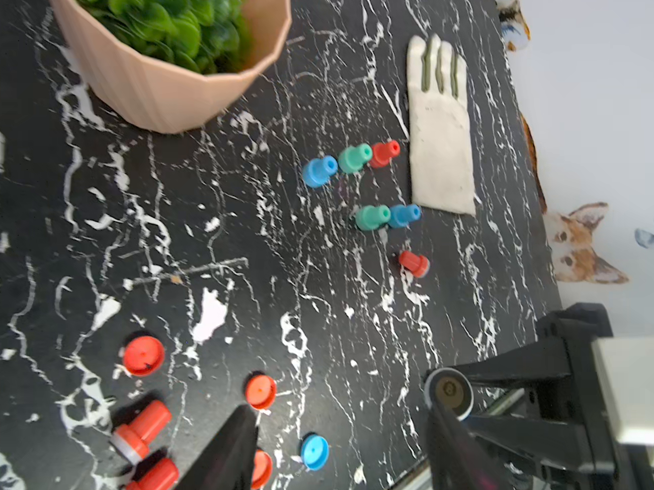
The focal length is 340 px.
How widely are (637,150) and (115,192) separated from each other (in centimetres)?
74.0

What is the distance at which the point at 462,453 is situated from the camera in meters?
0.071

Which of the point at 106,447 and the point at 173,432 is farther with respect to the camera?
the point at 173,432

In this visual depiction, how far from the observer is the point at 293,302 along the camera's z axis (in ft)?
1.099

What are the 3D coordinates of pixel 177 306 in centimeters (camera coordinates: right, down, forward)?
(-11.9, 4.6, 28.1)

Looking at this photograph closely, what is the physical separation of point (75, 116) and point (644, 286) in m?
0.804

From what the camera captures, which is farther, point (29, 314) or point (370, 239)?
point (370, 239)

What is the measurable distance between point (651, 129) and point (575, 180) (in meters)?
0.129

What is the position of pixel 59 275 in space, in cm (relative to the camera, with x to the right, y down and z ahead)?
(-18.4, 1.9, 24.4)

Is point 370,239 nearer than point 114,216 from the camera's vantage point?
No

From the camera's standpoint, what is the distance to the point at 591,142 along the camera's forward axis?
1.915 feet

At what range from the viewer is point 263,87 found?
1.128 feet

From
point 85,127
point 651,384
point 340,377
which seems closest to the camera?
point 651,384

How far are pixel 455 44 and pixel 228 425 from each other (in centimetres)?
62.4

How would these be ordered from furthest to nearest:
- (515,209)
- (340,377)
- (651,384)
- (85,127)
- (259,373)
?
(515,209) → (340,377) → (259,373) → (85,127) → (651,384)

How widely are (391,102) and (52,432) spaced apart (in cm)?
44.8

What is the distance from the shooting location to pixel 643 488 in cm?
15.5

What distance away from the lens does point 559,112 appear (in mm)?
620

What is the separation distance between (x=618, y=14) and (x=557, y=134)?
0.193 metres

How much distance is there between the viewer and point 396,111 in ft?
1.468

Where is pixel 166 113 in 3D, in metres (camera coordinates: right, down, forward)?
(-0.109, -0.085, 0.234)

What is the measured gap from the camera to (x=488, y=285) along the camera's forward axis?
0.508 metres

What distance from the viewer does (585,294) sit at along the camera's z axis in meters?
0.630
